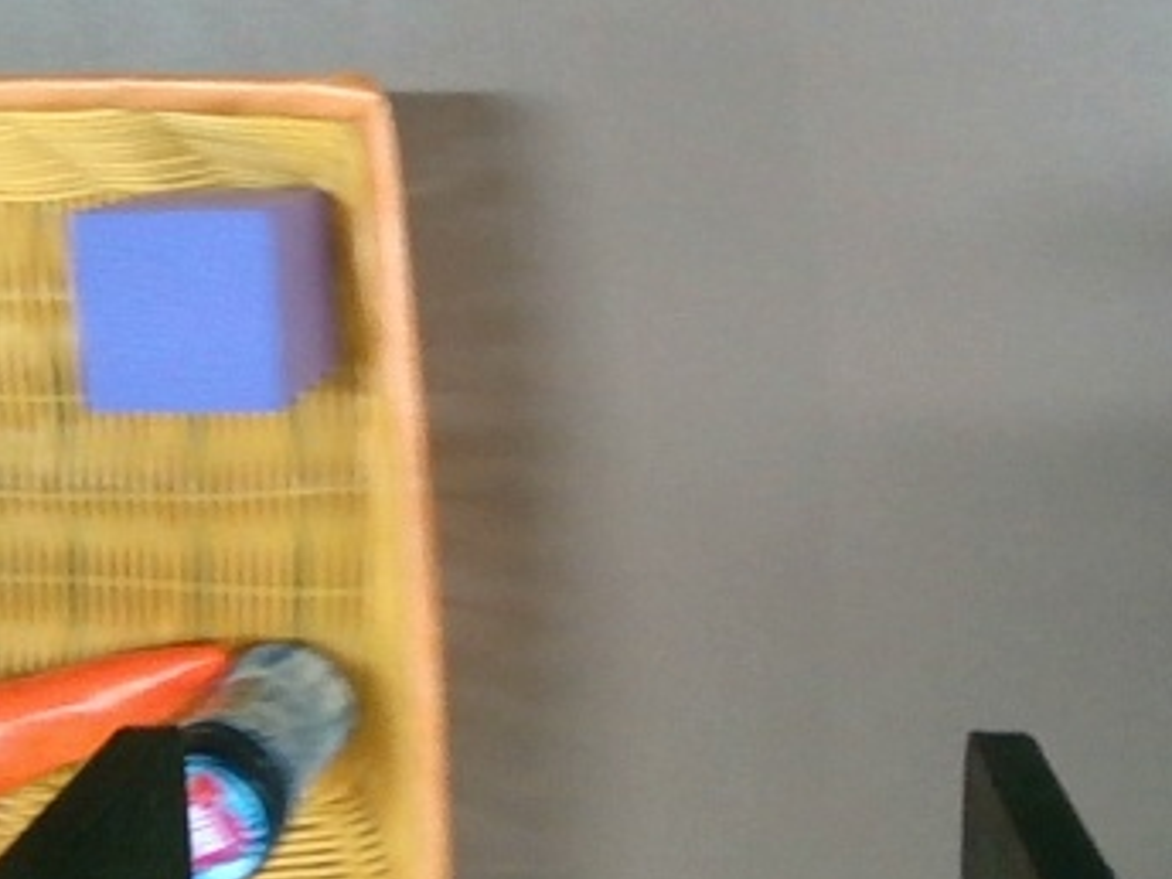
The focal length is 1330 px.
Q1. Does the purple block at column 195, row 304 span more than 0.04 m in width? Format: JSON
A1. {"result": true}

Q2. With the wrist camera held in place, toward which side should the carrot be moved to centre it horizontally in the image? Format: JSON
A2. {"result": "right"}

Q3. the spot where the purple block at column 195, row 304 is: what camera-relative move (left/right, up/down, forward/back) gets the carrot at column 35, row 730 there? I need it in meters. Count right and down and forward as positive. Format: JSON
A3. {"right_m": 0.076, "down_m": -0.144, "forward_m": -0.061}

